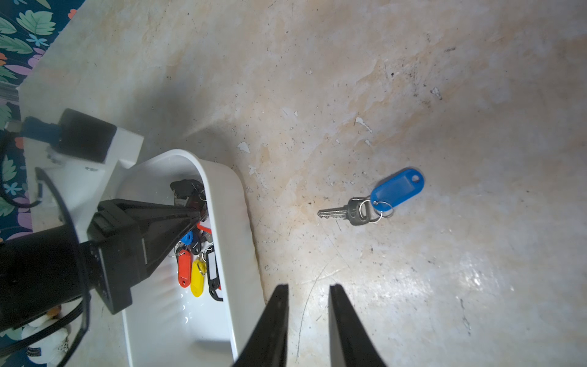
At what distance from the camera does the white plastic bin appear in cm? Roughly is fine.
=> 26
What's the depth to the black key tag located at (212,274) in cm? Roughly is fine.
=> 26
